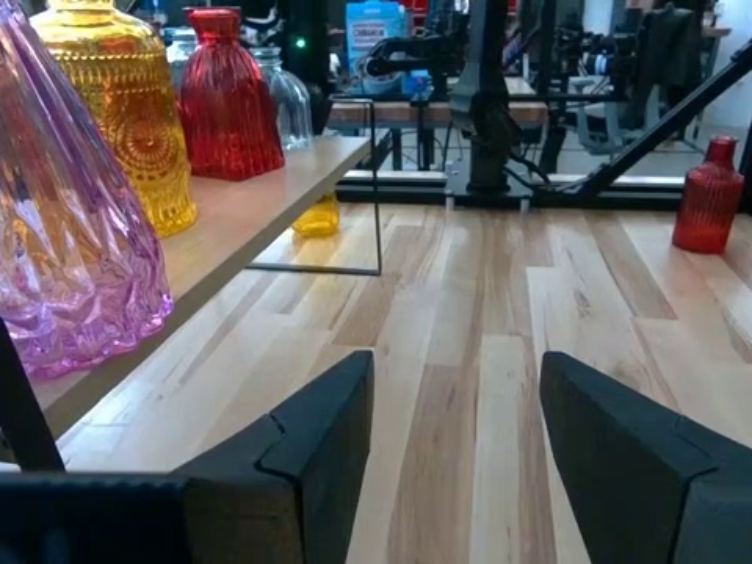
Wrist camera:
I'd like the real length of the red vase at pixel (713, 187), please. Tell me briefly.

around 13.0 cm

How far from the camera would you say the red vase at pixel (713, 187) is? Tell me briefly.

55.6 cm, roughly.

